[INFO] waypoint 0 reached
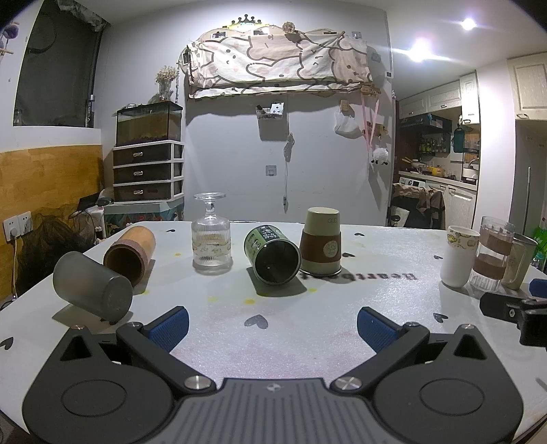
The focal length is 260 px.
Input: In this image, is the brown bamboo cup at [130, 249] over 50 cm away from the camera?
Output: No
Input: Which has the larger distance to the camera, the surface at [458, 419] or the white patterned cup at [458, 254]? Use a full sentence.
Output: Of the pair the surface at [458, 419] and the white patterned cup at [458, 254], the one farther out is the white patterned cup at [458, 254].
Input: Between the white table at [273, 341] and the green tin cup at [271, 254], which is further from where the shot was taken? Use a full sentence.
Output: Ranking the green tin cup at [271, 254] and the white table at [273, 341] by depth, the farther comes out as the green tin cup.
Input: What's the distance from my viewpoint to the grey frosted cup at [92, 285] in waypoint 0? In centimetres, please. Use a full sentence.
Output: The camera sees the grey frosted cup at [92, 285] in waypoint 0 at a depth of 24.1 cm.
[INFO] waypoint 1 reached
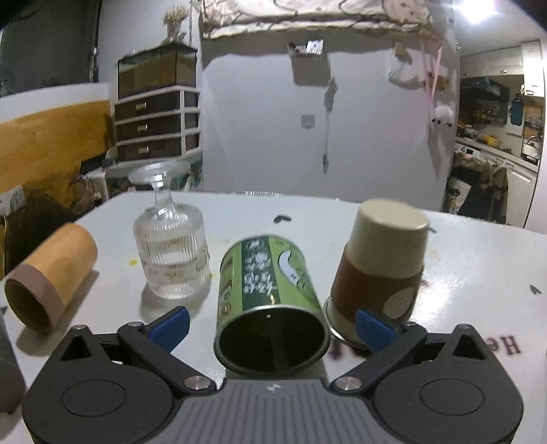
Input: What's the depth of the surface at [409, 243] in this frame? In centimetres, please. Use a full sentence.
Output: The z-distance from the camera to the surface at [409, 243] is 15.2 cm.
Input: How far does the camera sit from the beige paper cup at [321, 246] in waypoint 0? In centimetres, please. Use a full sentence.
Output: Relative to the camera, the beige paper cup at [321, 246] in waypoint 0 sits at a depth of 40.3 cm.
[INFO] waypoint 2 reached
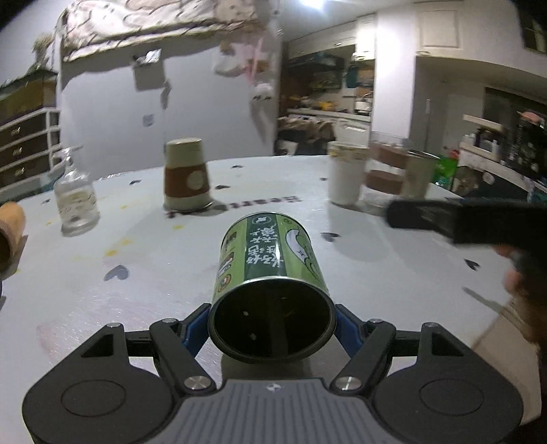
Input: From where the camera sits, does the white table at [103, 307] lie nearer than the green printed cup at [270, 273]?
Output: No
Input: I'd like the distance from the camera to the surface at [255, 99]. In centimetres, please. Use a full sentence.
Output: Along the camera's viewing axis, the surface at [255, 99] is 113.1 cm out.
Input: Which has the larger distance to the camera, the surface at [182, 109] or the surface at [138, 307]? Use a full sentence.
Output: Comparing the surface at [182, 109] with the surface at [138, 307], the object at greater depth is the surface at [182, 109].
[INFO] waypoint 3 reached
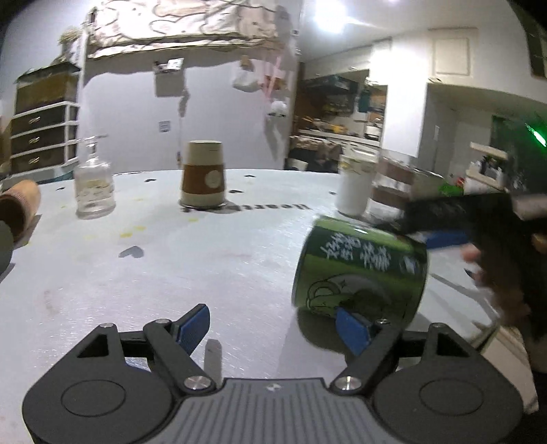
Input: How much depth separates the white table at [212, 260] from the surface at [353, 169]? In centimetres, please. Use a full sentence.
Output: The extra depth of the surface at [353, 169] over the white table at [212, 260] is 12.9 cm.
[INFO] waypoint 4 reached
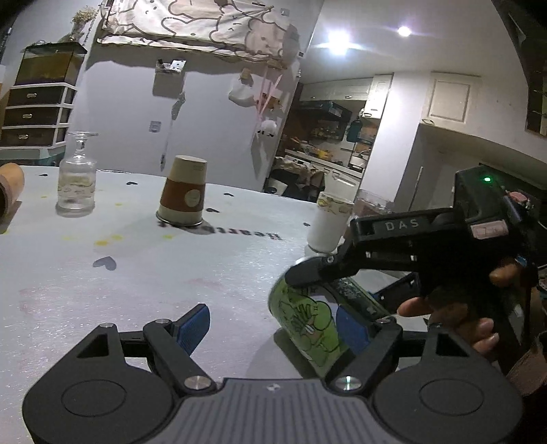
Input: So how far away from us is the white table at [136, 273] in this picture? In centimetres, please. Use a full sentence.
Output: The photo places the white table at [136, 273] at a depth of 23.9 cm.
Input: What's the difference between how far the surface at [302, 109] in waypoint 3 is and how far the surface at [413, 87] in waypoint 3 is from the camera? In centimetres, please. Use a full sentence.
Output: The additional distance from the camera to the surface at [302, 109] in waypoint 3, beyond the surface at [413, 87] in waypoint 3, is 176.1 cm.
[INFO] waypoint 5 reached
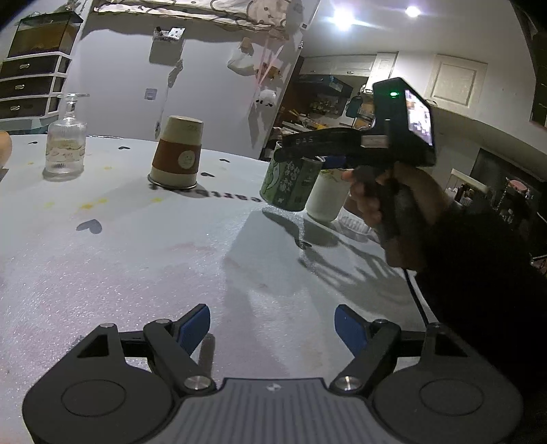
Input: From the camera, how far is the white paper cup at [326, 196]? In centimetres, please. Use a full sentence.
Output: Seen from the camera, the white paper cup at [326, 196] lies at a depth of 40.1 cm.
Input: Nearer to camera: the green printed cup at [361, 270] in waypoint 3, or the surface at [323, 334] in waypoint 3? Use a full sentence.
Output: Of the green printed cup at [361, 270] in waypoint 3 and the surface at [323, 334] in waypoint 3, the shallower in depth is the green printed cup at [361, 270] in waypoint 3.
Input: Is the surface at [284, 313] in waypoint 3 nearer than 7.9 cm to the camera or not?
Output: No
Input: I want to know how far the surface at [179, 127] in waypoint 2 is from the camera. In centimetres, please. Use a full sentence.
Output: Judging by eye, the surface at [179, 127] in waypoint 2 is 106.9 cm from the camera.
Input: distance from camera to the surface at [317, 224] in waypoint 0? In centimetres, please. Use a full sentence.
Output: Along the camera's viewing axis, the surface at [317, 224] in waypoint 0 is 40.2 cm out.
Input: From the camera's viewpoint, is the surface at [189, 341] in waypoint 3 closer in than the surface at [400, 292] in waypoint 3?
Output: Yes
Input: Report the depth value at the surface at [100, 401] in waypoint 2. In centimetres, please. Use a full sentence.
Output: The surface at [100, 401] in waypoint 2 appears at a camera distance of 4.4 cm.
